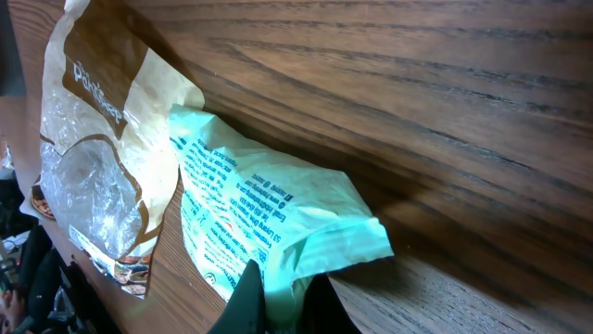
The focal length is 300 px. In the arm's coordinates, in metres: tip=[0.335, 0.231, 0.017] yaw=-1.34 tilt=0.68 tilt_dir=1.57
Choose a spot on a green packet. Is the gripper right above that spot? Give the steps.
Green packet: pixel (274, 210)
Going straight down, the gripper lands at: (336, 242)
Gap right in the image ≈ -0.002 m
Gap up in the image ≈ 0.024 m
Image right, in the arm's axes = (cos(yaw), sin(yaw)) = (cos(-1.34), sin(-1.34)) = (0.229, -0.973)
Image up, in the arm's axes = (-sin(yaw), cos(yaw)) = (0.973, 0.229)
Move = gap right × image right + gap up × image up = -0.002 × (0.229, -0.973) + 0.024 × (0.973, 0.229) = (0.023, 0.007) m
New position = tip + move = (0.335, 0.231) + (0.023, 0.007) = (0.358, 0.238) m
Length of the move = √(0.023² + 0.007²) = 0.024 m
Lined up (within 0.02 m)? 0.024 ≥ 0.02, so no
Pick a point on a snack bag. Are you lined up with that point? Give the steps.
Snack bag: pixel (114, 87)
Going straight down, the gripper lands at: (336, 242)
Gap right in the image ≈ -0.140 m
Gap up in the image ≈ 0.055 m
Image right, in the arm's axes = (cos(yaw), sin(yaw)) = (cos(-1.34), sin(-1.34)) = (0.229, -0.973)
Image up, in the arm's axes = (-sin(yaw), cos(yaw)) = (0.973, 0.229)
Move = gap right × image right + gap up × image up = -0.140 × (0.229, -0.973) + 0.055 × (0.973, 0.229) = (0.021, 0.149) m
New position = tip + move = (0.335, 0.231) + (0.021, 0.149) = (0.356, 0.380) m
Length of the move = √(0.021² + 0.149²) = 0.150 m
Lined up (within 0.02 m)? 0.150 ≥ 0.02, so no
